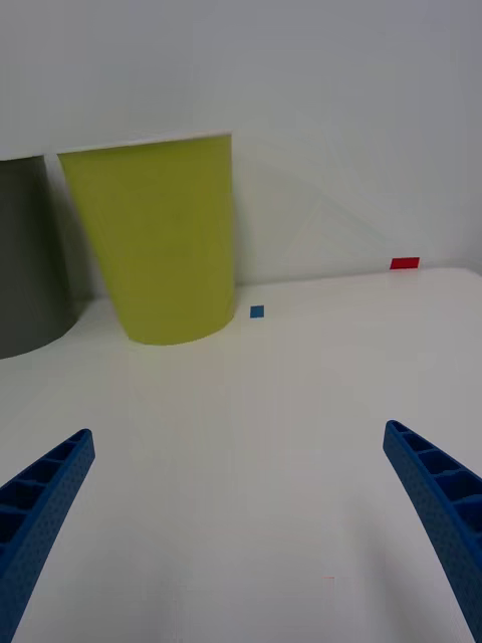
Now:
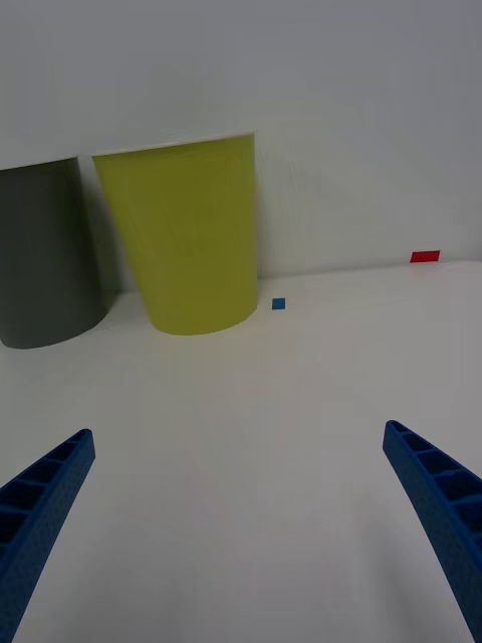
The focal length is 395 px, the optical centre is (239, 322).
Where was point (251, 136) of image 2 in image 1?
[228, 136]
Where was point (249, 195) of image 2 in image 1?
[227, 198]
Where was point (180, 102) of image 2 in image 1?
[154, 101]
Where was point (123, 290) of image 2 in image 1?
[93, 297]
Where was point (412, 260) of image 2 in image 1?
[391, 267]
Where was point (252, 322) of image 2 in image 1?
[230, 330]
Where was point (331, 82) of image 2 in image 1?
[311, 85]
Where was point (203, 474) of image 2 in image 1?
[178, 498]
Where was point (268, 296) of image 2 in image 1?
[245, 304]
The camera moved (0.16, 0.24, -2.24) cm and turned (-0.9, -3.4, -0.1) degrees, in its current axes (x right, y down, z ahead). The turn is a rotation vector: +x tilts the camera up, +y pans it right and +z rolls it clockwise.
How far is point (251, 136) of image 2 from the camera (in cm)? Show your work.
In image 1: (228, 136)
Lens distortion: small
Corrected for the turn = (228, 136) rotated by (0.9, 3.4, 0.1) degrees = (252, 128)
Disparity in y = 128 - 136 = -8 px, too small to triangulate
Depth by eye ≈ 45.0 cm
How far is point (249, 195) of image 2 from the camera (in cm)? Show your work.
In image 1: (227, 198)
Lens distortion: small
Corrected for the turn = (227, 198) rotated by (0.9, 3.4, 0.1) degrees = (251, 191)
Disparity in y = 191 - 195 = -4 px, too small to triangulate
Depth by eye ≈ 47.6 cm
